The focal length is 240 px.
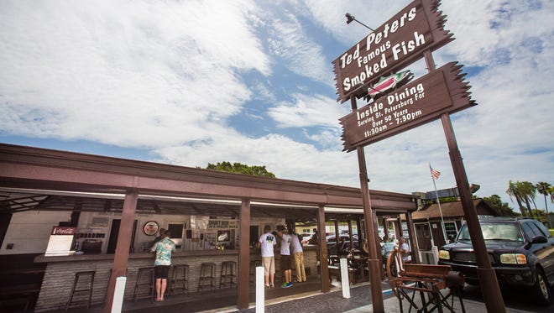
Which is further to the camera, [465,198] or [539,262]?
[539,262]

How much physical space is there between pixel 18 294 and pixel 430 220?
25.3m

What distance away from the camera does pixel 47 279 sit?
269 inches

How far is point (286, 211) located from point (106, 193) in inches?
303

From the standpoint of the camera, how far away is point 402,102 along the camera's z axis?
445 centimetres

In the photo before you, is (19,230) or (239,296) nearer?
(239,296)

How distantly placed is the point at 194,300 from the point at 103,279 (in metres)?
2.98

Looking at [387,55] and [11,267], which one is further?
[11,267]

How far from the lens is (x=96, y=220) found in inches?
387

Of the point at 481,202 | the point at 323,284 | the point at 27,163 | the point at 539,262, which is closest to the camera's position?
the point at 27,163

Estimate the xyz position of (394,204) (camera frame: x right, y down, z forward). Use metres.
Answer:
(5.64, 2.29, 11.52)

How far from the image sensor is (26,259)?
9297 millimetres

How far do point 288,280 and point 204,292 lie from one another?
306 centimetres

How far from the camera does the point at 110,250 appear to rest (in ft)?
32.0

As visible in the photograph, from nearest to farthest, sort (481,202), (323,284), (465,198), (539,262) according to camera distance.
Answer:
1. (465,198)
2. (539,262)
3. (323,284)
4. (481,202)

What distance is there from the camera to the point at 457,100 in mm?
3670

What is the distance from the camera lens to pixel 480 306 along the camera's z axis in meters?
5.68

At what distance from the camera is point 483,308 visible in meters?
5.52

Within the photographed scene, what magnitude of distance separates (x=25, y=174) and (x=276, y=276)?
9.39m

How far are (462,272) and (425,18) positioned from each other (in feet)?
19.9

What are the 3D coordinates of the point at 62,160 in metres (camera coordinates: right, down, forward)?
(-4.61, 0.09, 5.18)

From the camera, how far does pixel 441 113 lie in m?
3.83

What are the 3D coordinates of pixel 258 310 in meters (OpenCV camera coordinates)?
(-0.38, 3.21, 5.02)
